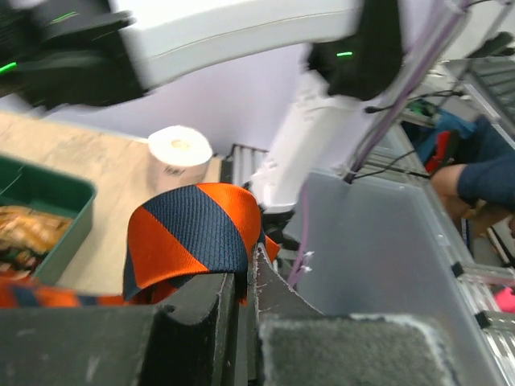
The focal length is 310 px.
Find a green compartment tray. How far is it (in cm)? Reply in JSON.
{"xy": [33, 186], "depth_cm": 48.9}
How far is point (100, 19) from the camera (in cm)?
20.2
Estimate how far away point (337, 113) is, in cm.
35.6
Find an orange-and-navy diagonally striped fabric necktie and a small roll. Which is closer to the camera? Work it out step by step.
Orange-and-navy diagonally striped fabric necktie: at (195, 229), depth ~ 10.8 cm
Small roll: at (179, 150), depth ~ 55.3 cm
Compare the depths: 10.8 < 55.3
Closer: orange-and-navy diagonally striped fabric necktie
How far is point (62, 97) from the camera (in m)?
0.210
